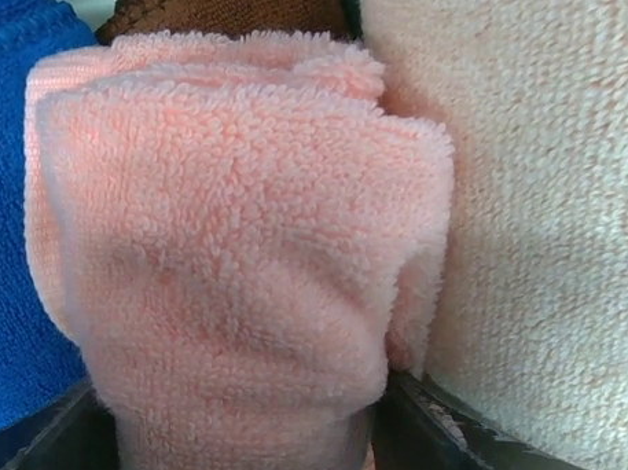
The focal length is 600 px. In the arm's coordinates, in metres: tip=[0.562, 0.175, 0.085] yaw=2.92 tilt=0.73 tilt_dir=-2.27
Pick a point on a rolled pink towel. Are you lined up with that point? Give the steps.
Rolled pink towel: pixel (226, 242)
Going straight down, the gripper lands at: (246, 372)
Error right in the picture ≈ -0.020 m
Error up in the picture ≈ 0.041 m
Picture right, in the arm's axes = (cos(yaw), sin(yaw)) = (cos(2.92), sin(2.92)) = (-0.976, 0.220)
Picture up, in the arm's axes = (-sin(yaw), cos(yaw)) = (-0.220, -0.976)
Move = error right · picture right + error up · picture up = -0.020 · (-0.976, 0.220) + 0.041 · (-0.220, -0.976) = (0.010, -0.044) m
New position = tip + move = (0.562, 0.175) + (0.010, -0.044) = (0.572, 0.131) m
Distance to move = √(0.010² + (-0.044)²) = 0.045 m
Lined up (within 0.02 m)? 0.045 ≥ 0.02, so no
